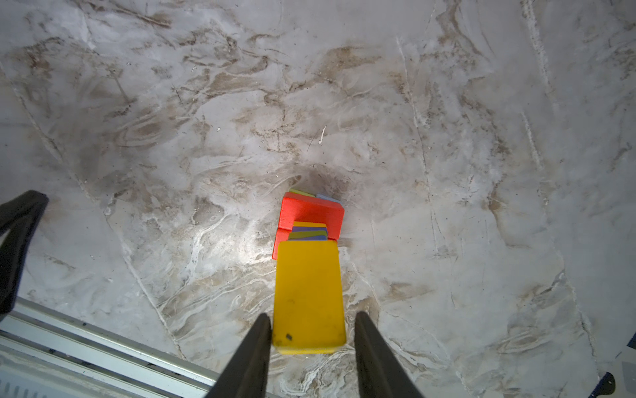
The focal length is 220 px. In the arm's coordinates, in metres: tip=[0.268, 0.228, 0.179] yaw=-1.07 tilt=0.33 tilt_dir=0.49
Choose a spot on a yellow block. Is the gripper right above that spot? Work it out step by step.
Yellow block: pixel (308, 293)
Spot straight below the gripper: (310, 324)
Offset right in the picture ≈ -0.002 m
Offset up in the picture ≈ 0.013 m
Picture right, in the arm's axes = (cos(yaw), sin(yaw)) = (cos(-1.07), sin(-1.07)) = (0.480, -0.877)
Picture up, in the arm's axes = (-sin(yaw), cos(yaw)) = (0.877, 0.480)
Move = offset right × picture right + offset up × picture up = -0.002 × (0.480, -0.877) + 0.013 × (0.877, 0.480) = (0.010, 0.008) m
Goal = tip + move = (0.268, 0.228) + (0.010, 0.008) = (0.278, 0.236) m
Distance to move = √(0.010² + 0.008²) = 0.013 m
Lined up (within 0.02 m)? 0.013 < 0.02, so yes
